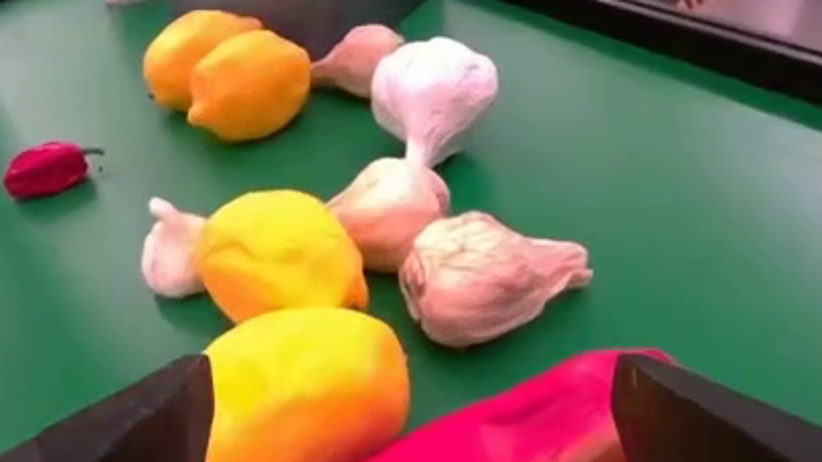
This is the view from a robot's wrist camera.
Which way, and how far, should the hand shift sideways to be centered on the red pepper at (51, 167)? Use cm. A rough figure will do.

16 centimeters to the left to line up with the red pepper at (51, 167).

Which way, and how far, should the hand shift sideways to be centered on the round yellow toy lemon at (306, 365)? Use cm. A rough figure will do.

2 centimeters to the left to line up with the round yellow toy lemon at (306, 365).

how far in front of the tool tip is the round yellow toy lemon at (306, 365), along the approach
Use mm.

About 55 millimeters, forward only.

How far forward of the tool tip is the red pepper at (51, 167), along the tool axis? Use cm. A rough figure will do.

Something like 23 centimeters.

